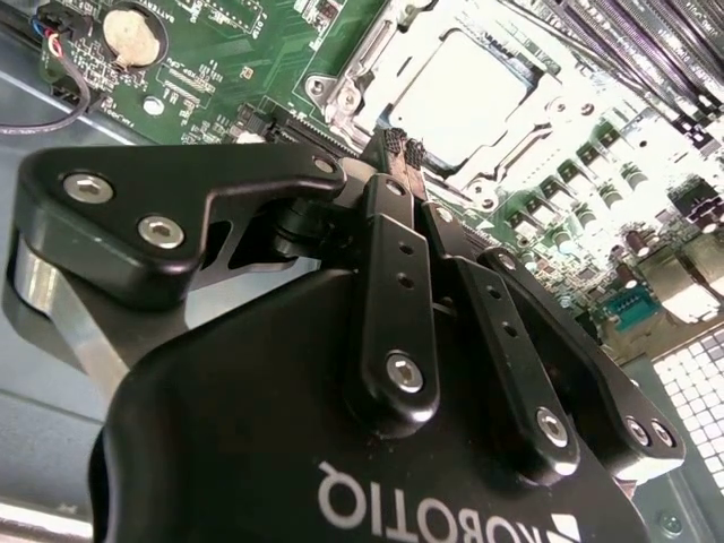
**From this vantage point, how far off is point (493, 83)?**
165 millimeters.

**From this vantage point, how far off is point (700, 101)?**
169 millimeters.

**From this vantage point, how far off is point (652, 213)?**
209 millimeters.

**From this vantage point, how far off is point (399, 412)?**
65 millimeters.

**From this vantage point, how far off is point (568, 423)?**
79 millimeters.

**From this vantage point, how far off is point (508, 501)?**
69 millimeters.

